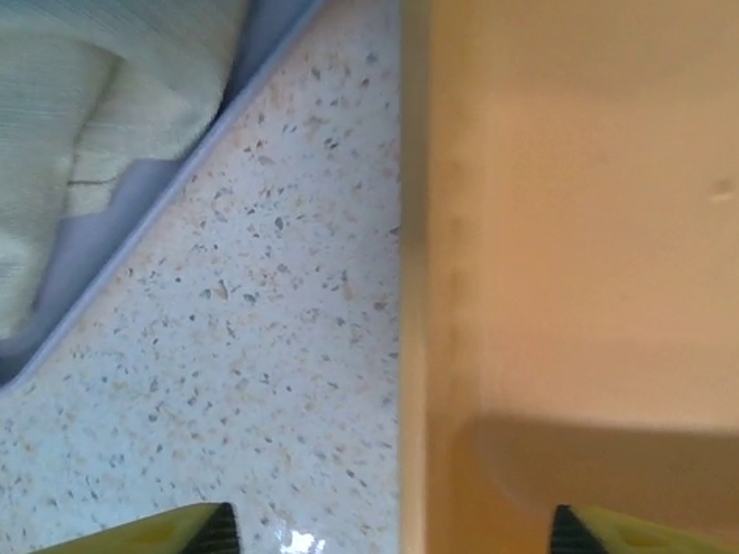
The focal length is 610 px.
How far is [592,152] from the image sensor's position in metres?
0.168

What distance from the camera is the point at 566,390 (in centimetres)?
18.0

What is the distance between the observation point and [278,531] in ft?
0.677

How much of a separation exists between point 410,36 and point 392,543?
15.9 centimetres

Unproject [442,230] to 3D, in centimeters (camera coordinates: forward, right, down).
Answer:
(17.5, 2.1, -1.3)

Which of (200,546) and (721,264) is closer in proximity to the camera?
(200,546)

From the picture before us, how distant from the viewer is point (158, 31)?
15.0cm

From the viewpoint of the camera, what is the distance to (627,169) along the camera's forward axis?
167 mm

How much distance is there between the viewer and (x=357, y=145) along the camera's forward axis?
0.593 ft

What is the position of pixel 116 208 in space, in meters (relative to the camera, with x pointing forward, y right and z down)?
(0.191, -0.078, -0.021)

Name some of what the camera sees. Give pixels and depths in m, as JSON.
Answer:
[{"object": "small glint", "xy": [296, 540], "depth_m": 0.206}]

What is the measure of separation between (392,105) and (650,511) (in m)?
0.146

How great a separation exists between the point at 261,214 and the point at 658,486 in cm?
14.8

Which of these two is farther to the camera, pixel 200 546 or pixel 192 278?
pixel 192 278

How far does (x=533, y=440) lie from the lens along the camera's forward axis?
18.4 cm

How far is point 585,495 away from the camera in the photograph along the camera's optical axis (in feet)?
0.604

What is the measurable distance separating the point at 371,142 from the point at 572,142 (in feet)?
0.186

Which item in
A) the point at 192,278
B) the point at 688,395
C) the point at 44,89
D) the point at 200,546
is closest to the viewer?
the point at 200,546
